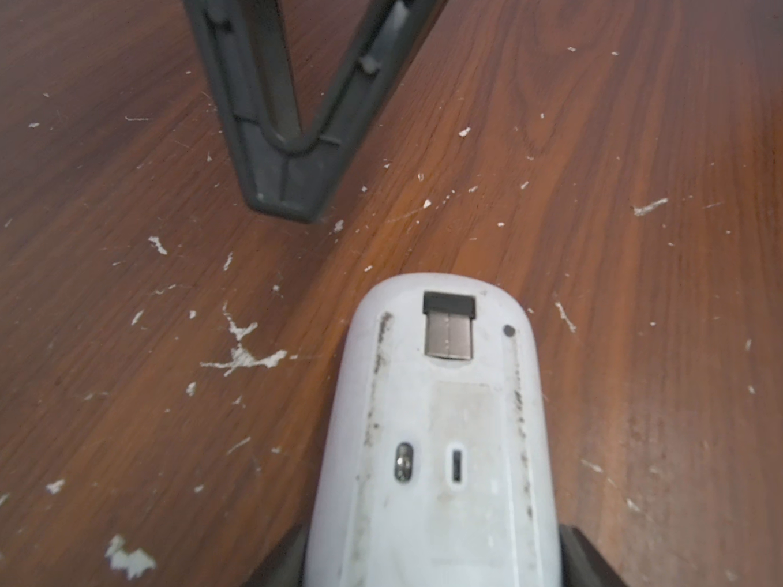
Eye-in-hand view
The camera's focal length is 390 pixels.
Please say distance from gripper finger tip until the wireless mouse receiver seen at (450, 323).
0.051 m
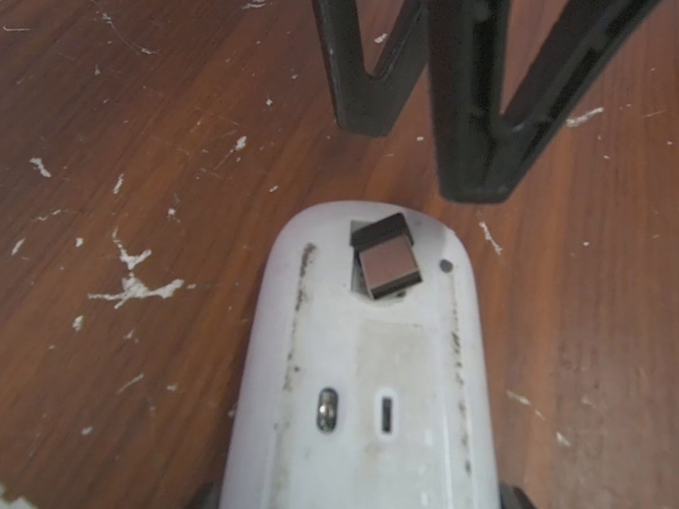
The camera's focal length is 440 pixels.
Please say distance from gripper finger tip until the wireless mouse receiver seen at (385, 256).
0.050 m
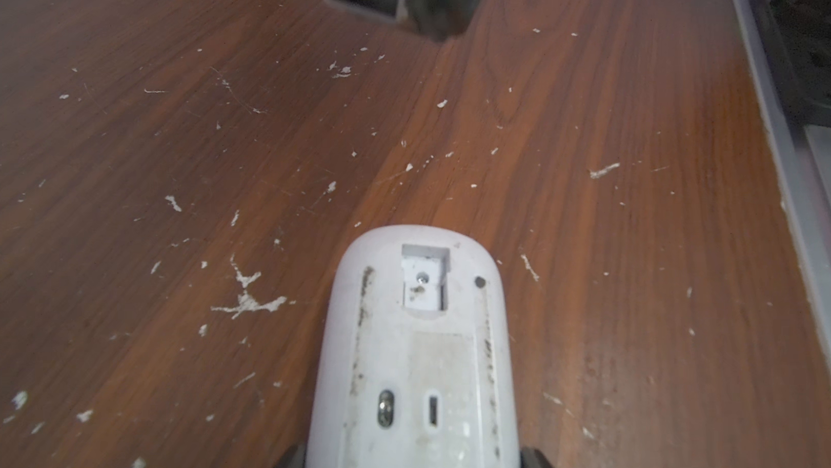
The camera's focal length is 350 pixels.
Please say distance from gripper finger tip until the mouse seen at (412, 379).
0.019 m
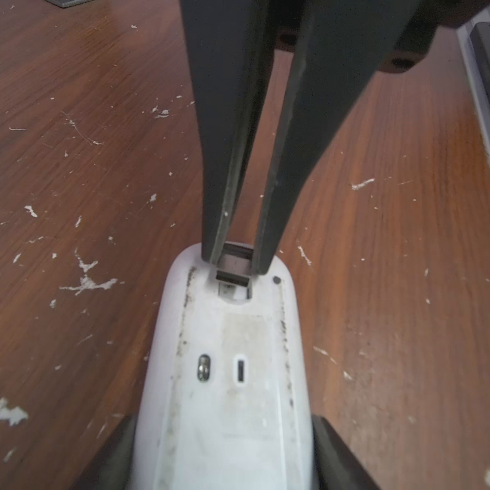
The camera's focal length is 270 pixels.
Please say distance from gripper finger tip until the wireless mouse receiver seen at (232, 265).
0.052 m
